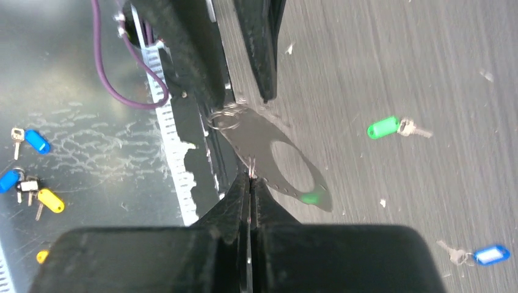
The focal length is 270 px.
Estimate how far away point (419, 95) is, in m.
0.396
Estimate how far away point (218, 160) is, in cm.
42.3
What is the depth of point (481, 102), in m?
0.390
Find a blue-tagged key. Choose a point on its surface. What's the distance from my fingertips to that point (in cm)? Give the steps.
Where the fingertips would meet: at (250, 181), depth ≈ 14.9 cm
Blue-tagged key: at (35, 140), depth ≈ 43.4 cm
Forward = object depth − fingertip depth = 43.4 − 14.9 = 28.5 cm
Right of the fingertips ≈ -36.3 cm
Down from the fingertips ≈ -3.4 cm
Distance = √(forward² + right² + down²) = √(28.5² + (-36.3)² + (-3.4)²) = 46.3 cm
